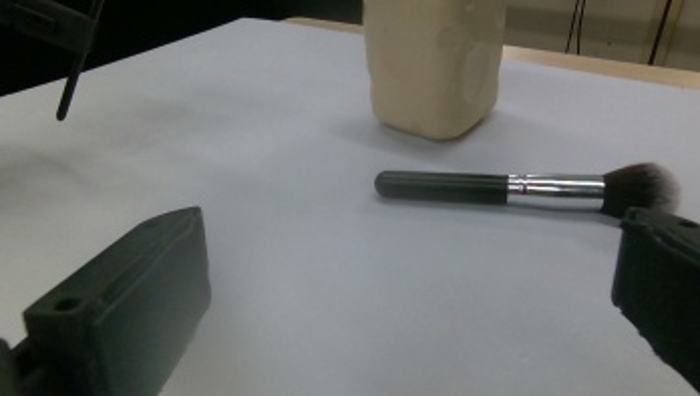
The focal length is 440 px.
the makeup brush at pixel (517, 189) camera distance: 9.5 inches.
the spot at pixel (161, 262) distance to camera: 2.9 inches.
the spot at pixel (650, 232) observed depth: 3.2 inches.
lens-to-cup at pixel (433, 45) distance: 10.6 inches.
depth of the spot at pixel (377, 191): 10.6 inches.
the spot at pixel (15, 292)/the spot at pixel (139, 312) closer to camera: The spot at pixel (139, 312).
